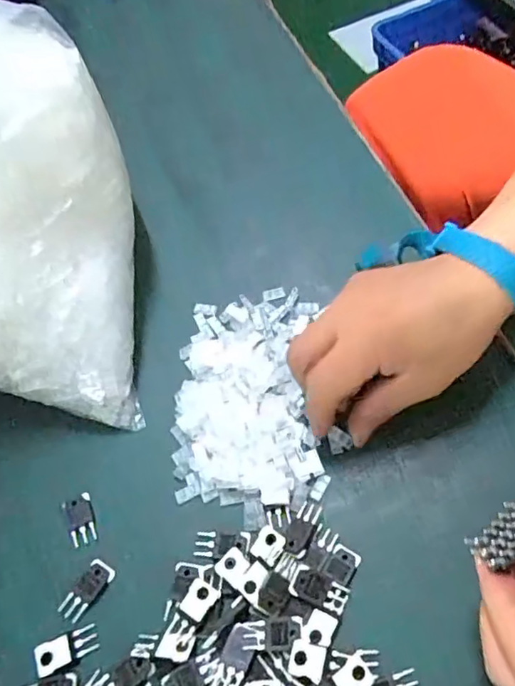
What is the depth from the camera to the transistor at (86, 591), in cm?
31.2
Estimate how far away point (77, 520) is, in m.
0.331
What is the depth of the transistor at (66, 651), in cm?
29.8
